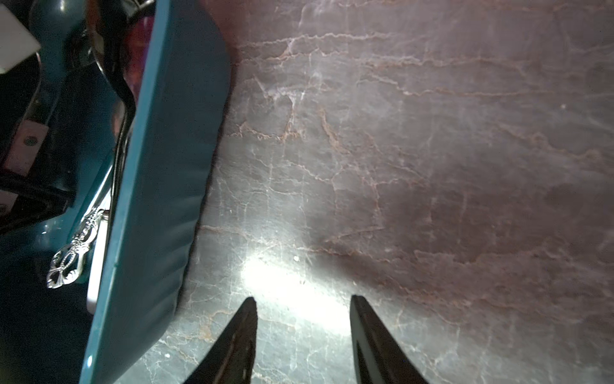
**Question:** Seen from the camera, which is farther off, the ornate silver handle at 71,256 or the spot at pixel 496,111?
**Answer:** the ornate silver handle at 71,256

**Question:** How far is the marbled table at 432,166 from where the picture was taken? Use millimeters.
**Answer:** ~120 millimeters

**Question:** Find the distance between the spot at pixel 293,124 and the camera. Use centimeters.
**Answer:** ~13.7 centimeters

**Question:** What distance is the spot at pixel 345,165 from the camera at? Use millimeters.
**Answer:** ~130 millimeters

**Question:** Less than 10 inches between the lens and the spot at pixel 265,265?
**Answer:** yes

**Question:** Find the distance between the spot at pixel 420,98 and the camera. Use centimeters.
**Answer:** ~12.1 centimeters

